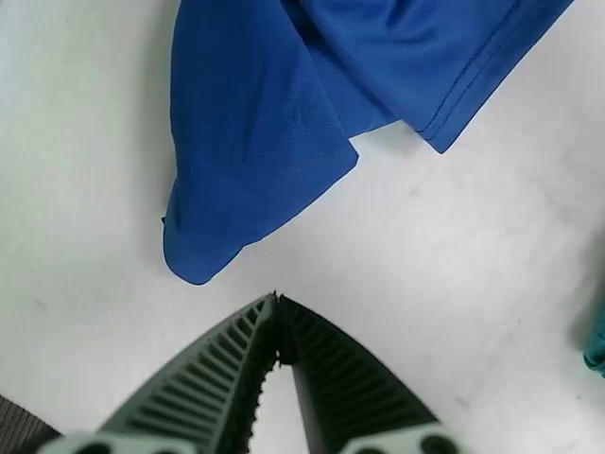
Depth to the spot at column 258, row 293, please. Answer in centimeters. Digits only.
24.4
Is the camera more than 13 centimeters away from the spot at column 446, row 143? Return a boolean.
true
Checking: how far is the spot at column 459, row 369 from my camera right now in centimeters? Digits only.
23.4
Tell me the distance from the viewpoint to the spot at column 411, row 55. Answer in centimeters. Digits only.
18.2
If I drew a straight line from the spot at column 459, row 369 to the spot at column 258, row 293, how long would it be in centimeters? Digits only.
11.8
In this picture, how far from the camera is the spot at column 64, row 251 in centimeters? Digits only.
26.0
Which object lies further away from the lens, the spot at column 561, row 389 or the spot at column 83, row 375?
spot at column 83, row 375
